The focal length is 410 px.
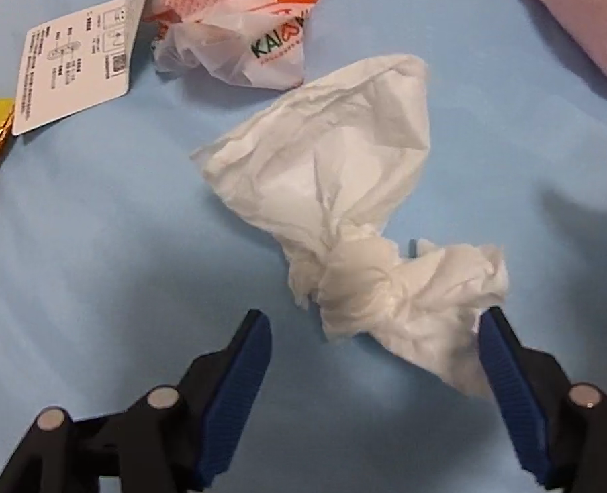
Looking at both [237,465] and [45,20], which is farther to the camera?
[45,20]

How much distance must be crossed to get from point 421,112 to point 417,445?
0.114m

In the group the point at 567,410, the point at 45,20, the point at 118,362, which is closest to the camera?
the point at 567,410

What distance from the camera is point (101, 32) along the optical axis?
7.52 inches

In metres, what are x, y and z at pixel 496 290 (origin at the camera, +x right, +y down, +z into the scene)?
(0.057, 0.014, 0.113)

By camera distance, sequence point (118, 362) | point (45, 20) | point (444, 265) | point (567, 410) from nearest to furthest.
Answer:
point (567, 410) → point (444, 265) → point (118, 362) → point (45, 20)

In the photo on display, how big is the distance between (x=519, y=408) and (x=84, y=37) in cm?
25.8

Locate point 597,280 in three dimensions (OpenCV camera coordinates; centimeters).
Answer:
(11.7, 1.6, 13.6)

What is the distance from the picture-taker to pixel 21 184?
0.172 metres

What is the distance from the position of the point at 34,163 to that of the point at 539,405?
8.87 inches

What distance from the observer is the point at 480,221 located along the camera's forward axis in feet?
0.486

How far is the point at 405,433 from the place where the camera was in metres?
0.131

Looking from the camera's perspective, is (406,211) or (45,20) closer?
(406,211)

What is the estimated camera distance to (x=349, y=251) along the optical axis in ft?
0.413

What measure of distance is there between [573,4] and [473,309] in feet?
0.525

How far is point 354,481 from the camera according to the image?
12.8 centimetres

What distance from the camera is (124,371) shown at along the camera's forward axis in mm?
145

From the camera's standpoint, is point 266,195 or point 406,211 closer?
point 266,195

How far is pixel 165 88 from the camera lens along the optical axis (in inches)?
7.01

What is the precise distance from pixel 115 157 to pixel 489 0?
21.0 centimetres

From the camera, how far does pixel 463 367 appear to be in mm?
116

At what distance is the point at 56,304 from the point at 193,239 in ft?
0.233

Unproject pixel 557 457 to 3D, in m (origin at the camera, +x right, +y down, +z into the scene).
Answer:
(0.045, 0.041, 0.059)
